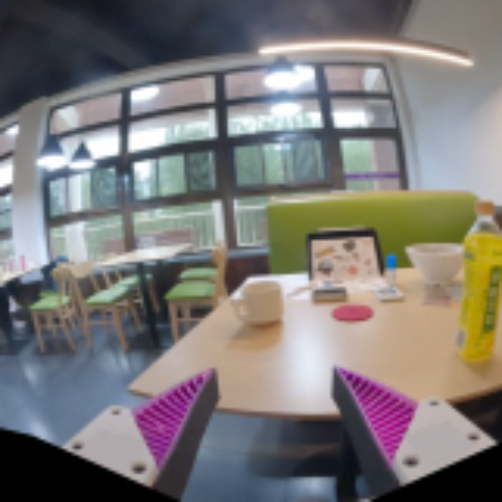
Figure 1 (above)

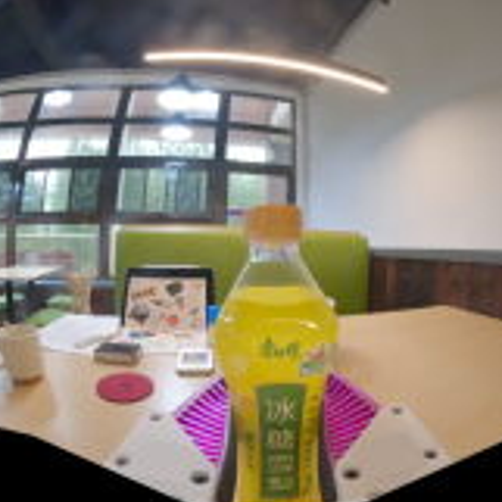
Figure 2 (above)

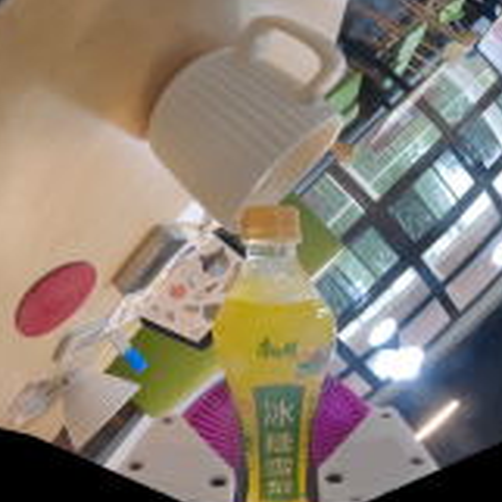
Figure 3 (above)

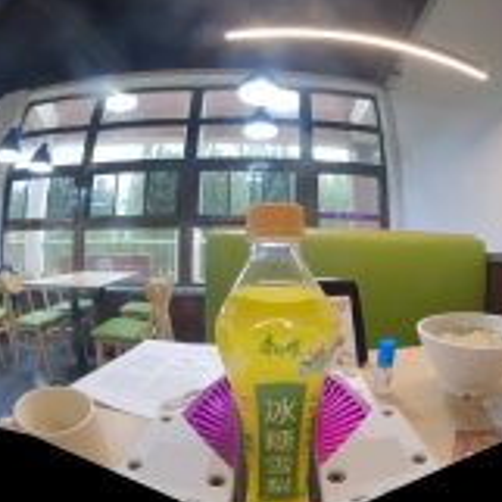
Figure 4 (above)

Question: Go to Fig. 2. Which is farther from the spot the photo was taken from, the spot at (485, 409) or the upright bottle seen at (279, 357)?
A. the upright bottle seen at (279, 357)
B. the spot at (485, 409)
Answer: B

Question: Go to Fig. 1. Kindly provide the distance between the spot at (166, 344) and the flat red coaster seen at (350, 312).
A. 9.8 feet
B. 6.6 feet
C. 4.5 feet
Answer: B

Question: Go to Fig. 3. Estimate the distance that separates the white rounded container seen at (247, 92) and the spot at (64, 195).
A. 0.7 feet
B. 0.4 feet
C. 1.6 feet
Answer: B

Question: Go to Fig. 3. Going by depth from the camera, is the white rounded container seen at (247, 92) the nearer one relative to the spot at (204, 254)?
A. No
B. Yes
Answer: B

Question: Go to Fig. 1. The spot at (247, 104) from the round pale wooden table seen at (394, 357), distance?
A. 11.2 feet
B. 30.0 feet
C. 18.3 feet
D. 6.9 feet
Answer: A

